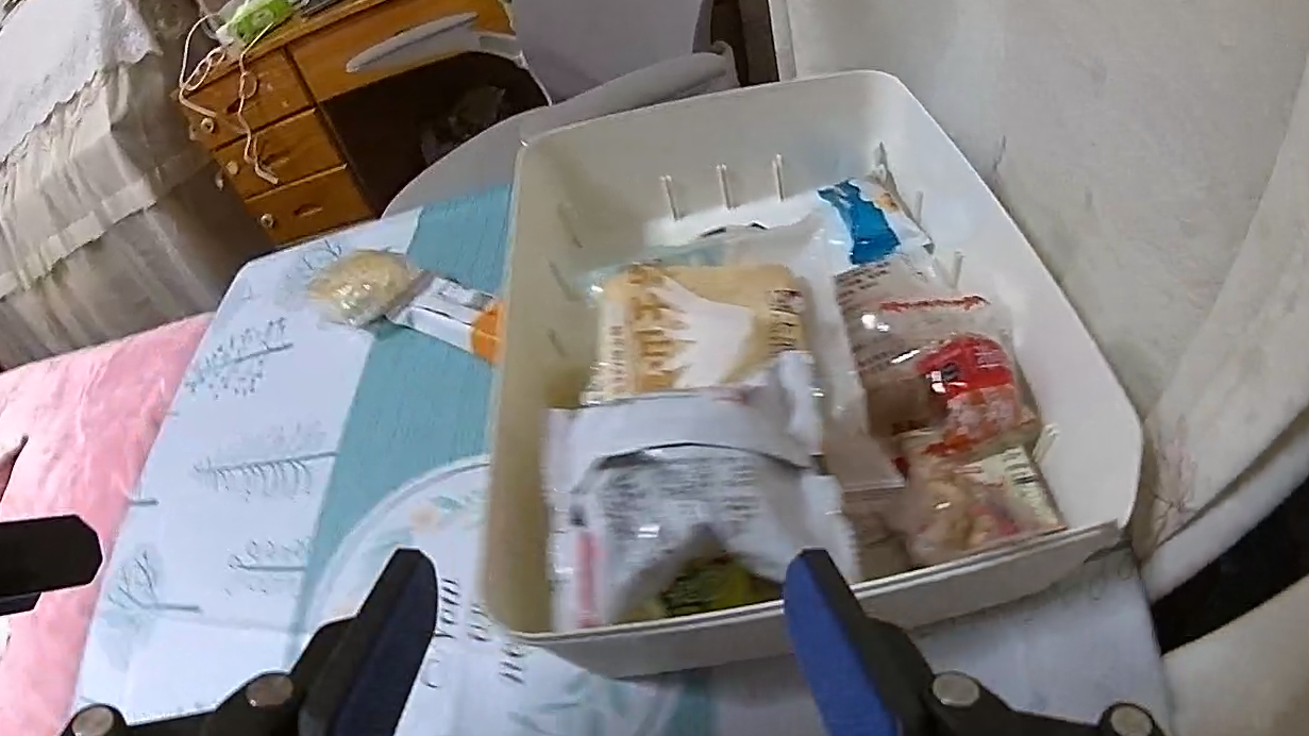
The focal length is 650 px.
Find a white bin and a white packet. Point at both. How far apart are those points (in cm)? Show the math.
White bin: pixel (598, 191), depth ≈ 43.3 cm
White packet: pixel (669, 480), depth ≈ 21.5 cm
Difference across the image ≈ 16.8 cm
Depth difference = 43.3 - 21.5 = 21.8 cm
Distance = sqrt(difference across the image^2 + depth difference^2) = sqrt(16.8^2 + 21.8^2) = 27.5 cm
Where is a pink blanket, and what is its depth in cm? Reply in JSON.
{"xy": [89, 412], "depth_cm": 76.4}
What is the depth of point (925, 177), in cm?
34.3
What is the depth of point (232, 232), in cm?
143.1
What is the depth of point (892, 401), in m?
0.269
